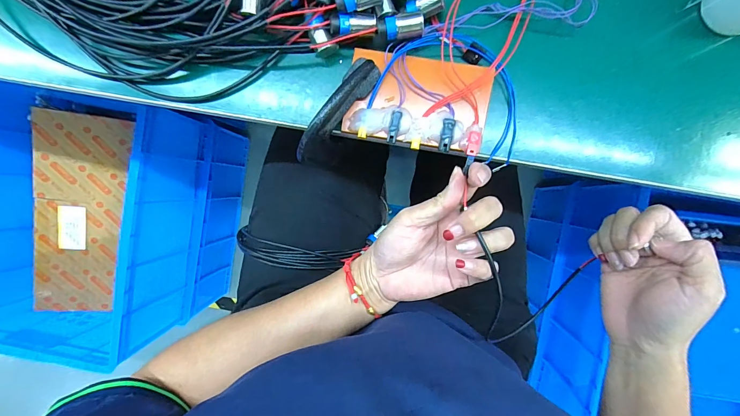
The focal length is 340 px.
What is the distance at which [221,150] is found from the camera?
0.876 metres

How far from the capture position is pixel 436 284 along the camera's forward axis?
30.0cm

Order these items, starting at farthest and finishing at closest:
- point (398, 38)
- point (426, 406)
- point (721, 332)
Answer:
point (721, 332), point (398, 38), point (426, 406)

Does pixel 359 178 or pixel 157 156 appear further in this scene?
pixel 157 156

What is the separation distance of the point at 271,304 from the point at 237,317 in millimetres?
31

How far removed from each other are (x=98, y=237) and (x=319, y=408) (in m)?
0.853

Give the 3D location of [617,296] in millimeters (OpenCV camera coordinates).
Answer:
(229, 82, 313)

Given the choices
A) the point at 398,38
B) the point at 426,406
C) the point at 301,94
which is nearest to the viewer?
the point at 426,406

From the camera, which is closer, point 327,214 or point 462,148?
point 462,148

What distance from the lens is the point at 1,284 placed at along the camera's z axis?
0.765 meters

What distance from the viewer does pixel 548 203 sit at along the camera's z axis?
885 millimetres

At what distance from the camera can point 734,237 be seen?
0.581m

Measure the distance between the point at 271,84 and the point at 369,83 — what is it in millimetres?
92

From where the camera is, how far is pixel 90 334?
73.1 cm

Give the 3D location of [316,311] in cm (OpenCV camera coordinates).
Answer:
(-4.8, 9.4, 30.6)

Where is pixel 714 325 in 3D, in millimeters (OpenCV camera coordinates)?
(677, 230, 664)

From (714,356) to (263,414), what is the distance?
913 millimetres

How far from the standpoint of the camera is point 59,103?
78.7 centimetres

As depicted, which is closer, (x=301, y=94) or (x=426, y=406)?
(x=426, y=406)

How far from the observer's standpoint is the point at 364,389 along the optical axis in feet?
0.634

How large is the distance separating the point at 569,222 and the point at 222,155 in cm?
86.4

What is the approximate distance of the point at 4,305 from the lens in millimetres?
775

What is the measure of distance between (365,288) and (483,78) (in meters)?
0.207
